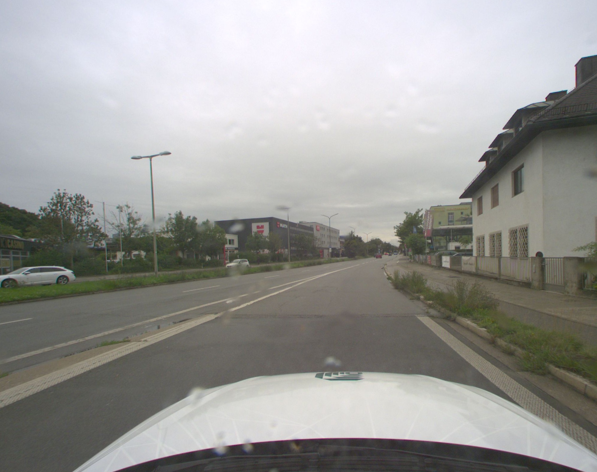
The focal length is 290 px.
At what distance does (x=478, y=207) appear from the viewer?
73.3 ft

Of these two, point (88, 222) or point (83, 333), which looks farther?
point (88, 222)

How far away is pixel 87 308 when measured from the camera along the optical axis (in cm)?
1072

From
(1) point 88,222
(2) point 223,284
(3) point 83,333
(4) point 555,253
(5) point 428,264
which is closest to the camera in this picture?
(3) point 83,333

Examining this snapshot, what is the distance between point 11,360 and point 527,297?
487 inches

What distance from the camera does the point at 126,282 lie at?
673 inches

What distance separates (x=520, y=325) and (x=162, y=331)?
725cm

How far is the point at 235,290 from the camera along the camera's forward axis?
15.1m

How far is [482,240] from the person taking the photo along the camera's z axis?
2077cm

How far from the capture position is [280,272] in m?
29.3

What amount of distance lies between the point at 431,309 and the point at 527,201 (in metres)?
9.41

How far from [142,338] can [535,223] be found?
15.3 meters

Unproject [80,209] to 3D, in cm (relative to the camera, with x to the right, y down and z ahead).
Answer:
(-2285, -251, 3468)

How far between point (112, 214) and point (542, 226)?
43433mm

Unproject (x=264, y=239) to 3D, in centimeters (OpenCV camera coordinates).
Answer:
(-720, 100, 6883)

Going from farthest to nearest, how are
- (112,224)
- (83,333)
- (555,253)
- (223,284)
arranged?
(112,224) > (223,284) > (555,253) > (83,333)

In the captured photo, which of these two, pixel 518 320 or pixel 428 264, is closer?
pixel 518 320

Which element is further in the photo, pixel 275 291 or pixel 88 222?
pixel 88 222

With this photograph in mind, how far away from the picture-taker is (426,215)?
145 feet

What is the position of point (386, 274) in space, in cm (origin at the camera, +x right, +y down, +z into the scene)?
(744, 316, 2317)

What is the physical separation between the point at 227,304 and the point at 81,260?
1293 inches

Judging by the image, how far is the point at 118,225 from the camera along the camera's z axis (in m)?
40.8

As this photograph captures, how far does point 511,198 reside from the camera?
1491 cm
